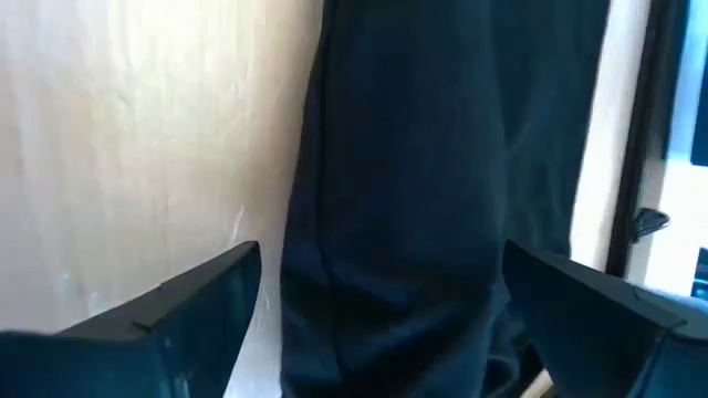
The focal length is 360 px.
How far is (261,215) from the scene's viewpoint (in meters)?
0.120

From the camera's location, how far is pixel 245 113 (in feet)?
0.365

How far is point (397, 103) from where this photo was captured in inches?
4.76

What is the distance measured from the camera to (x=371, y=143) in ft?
0.400

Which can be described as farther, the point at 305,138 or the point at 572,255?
the point at 572,255

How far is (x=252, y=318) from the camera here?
0.123m

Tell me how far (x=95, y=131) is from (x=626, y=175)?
0.500 meters

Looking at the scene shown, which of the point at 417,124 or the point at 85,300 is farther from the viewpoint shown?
the point at 417,124

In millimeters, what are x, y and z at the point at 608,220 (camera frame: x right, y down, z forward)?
(291, 23, 406)

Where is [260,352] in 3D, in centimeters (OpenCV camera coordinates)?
(-3.4, 5.4, 12.7)

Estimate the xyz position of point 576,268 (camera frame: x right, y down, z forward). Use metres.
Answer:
(0.052, 0.016, 0.083)

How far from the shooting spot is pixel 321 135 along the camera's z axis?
123mm

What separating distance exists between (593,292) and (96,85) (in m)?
0.123

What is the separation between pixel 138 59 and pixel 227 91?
0.024 metres

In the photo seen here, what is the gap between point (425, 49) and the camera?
0.121 metres

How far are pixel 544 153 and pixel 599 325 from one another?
0.189 meters

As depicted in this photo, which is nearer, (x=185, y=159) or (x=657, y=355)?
(x=657, y=355)

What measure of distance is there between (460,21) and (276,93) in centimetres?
6.9

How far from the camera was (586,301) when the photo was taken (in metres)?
0.078

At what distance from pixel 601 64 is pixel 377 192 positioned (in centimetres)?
30.7

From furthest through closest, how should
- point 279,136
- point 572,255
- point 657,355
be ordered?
point 572,255 > point 279,136 > point 657,355

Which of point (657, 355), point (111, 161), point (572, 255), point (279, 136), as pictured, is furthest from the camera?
point (572, 255)

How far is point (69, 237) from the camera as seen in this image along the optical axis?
0.285ft
